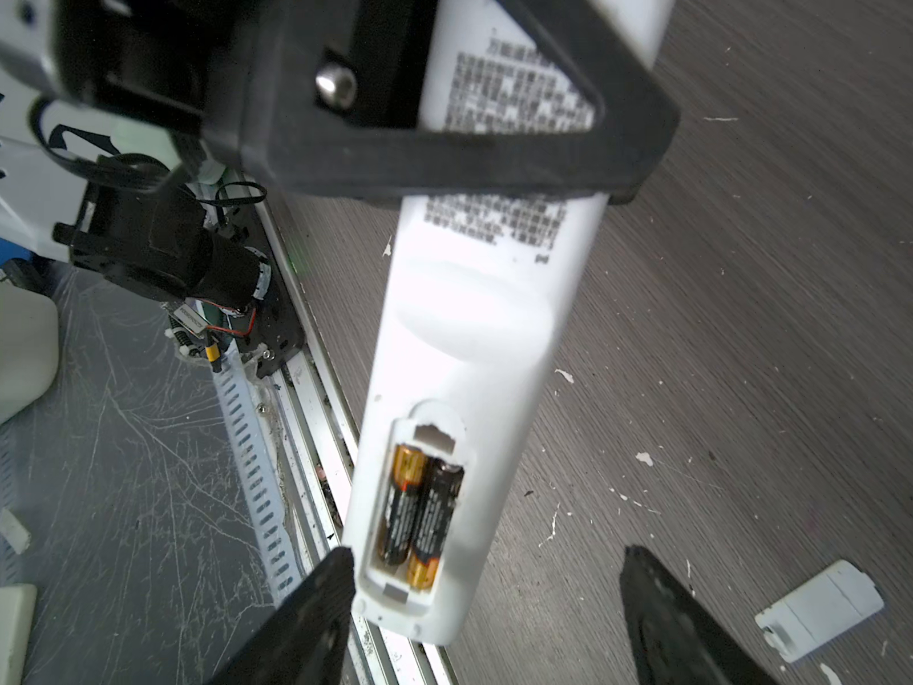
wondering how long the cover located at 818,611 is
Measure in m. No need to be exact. 0.06 metres
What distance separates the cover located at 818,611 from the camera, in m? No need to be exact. 0.21 metres
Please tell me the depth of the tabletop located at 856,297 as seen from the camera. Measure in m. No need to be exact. 0.24 metres
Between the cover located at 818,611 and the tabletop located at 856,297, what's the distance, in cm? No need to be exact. 17 centimetres
